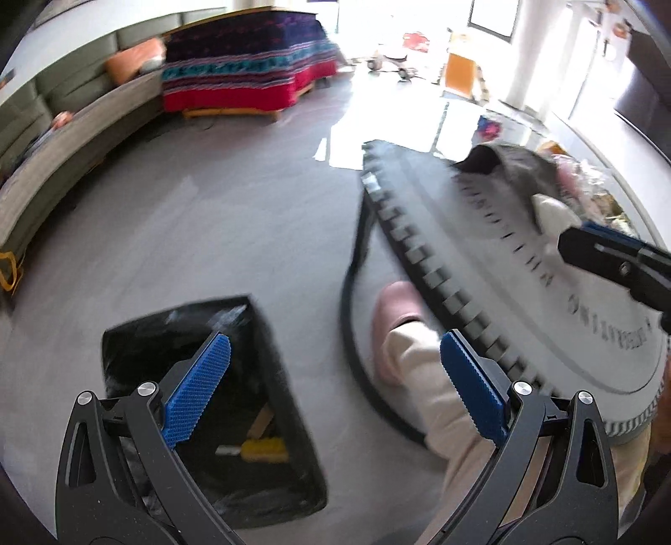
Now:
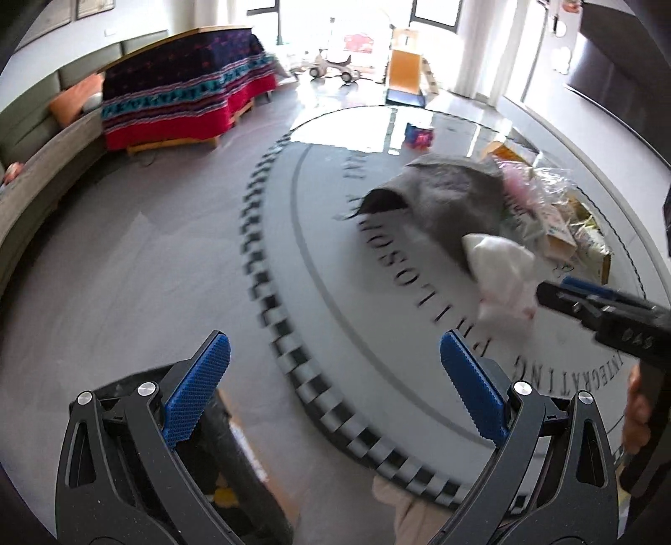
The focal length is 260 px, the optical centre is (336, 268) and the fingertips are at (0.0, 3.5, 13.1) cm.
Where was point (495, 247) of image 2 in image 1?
[556, 205]
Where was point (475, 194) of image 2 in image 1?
[540, 170]
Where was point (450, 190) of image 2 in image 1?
[522, 164]
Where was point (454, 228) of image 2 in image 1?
[528, 187]
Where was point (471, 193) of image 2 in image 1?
[538, 169]
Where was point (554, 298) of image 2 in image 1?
[591, 253]
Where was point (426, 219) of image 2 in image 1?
[511, 174]
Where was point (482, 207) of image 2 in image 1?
[545, 181]
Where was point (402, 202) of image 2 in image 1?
[497, 158]
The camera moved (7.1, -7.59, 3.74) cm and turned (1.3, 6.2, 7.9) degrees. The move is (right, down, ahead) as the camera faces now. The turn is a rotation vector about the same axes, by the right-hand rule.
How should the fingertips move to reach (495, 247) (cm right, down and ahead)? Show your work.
Match in image 1: (556, 205)
Lens distortion: too large to triangulate
Depth: about 19.1 cm
Right of the camera: about 13.4 cm
Down from the camera: about -1.8 cm
From the fingertips = (right, down, depth) - fingertips = (13.4, -1.8, 19.1) - (0.0, 3.5, 13.1) = (13.4, -5.3, 6.0) cm
Between the fingers? no
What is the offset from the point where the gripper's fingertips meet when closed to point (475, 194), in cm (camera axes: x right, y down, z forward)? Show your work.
Match in image 1: (540, 170)
Lens distortion: too large to triangulate
Depth: about 22.9 cm
Right of the camera: about 14.0 cm
Down from the camera: about -7.5 cm
From the fingertips = (right, down, depth) - fingertips = (14.0, -7.5, 22.9) - (0.0, 3.5, 13.1) = (14.0, -11.0, 9.8) cm
Between the fingers? no
